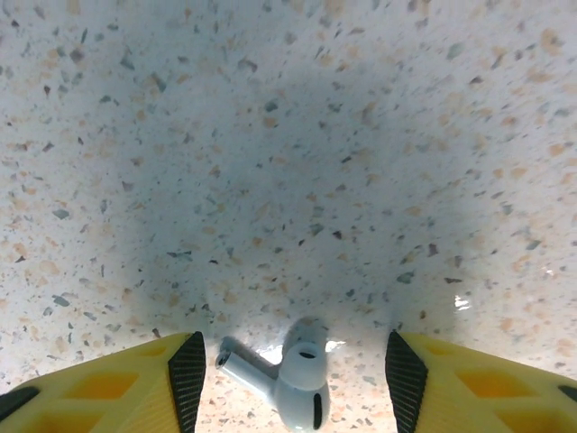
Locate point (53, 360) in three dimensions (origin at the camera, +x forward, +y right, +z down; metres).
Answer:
(0.107, -0.073, 0.043)

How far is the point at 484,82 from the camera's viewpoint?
78mm

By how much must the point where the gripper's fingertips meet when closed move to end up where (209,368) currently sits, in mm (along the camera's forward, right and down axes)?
(10, -25, 9)

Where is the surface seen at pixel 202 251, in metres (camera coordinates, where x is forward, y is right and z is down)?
(0.094, -0.023, 0.008)

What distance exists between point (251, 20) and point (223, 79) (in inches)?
0.57

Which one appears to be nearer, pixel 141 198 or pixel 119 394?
pixel 119 394

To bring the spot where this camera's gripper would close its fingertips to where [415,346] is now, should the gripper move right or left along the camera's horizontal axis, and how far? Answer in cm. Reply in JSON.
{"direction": "right", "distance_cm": 2.7}

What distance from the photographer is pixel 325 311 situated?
0.314 ft

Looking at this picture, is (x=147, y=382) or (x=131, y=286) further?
(x=131, y=286)

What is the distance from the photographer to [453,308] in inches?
3.63

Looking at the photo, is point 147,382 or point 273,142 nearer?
point 147,382

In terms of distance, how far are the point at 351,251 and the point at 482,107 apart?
0.045 metres

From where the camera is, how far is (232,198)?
3.53 inches

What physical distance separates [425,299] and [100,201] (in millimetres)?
90

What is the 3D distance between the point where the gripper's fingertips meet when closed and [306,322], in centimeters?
0.8

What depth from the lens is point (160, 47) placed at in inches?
3.23

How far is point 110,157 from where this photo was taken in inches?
3.53

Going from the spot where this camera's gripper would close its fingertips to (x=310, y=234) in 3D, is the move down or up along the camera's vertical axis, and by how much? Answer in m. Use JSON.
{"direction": "up", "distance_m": 0.031}

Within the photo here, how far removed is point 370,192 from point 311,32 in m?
0.039

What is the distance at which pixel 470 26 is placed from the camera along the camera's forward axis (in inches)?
2.98

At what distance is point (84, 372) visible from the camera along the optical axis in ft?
0.227

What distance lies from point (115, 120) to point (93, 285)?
4.7 cm

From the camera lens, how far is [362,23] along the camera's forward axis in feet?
0.253

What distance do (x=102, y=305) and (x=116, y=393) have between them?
0.037 metres

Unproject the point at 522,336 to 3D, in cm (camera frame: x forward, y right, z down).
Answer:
(9.3, 6.2, 3.1)
